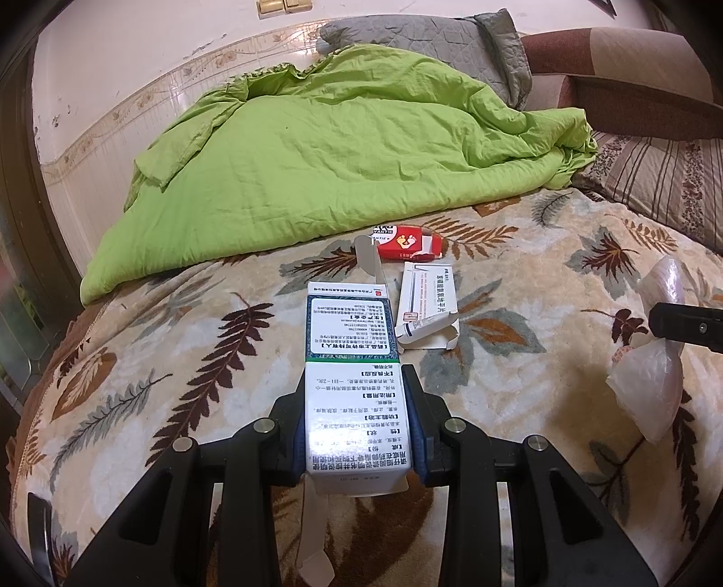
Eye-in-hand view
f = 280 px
[request] Is the point at [360, 348] or is the point at [367, 207] the farther one from the camera?
[reply] The point at [367, 207]
[request] the camera and the point at [452, 386] less than 260 mm apart?
[reply] Yes
[request] The point at [314, 448] and the point at [277, 316]: which one is nearer to the camera?
[reply] The point at [314, 448]
[request] how far apart the point at [314, 448] and the point at [277, 316]
[reply] About 223 mm
